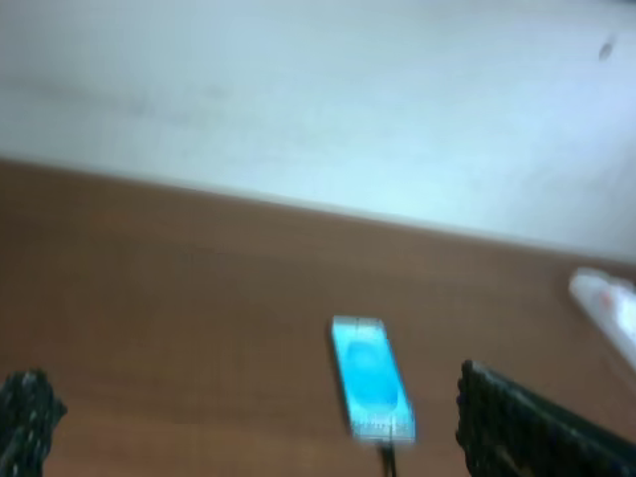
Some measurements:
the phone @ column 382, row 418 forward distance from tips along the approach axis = 238 millimeters.
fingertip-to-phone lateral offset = Right 123 millimeters.
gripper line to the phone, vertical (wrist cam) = Down 280 millimeters.
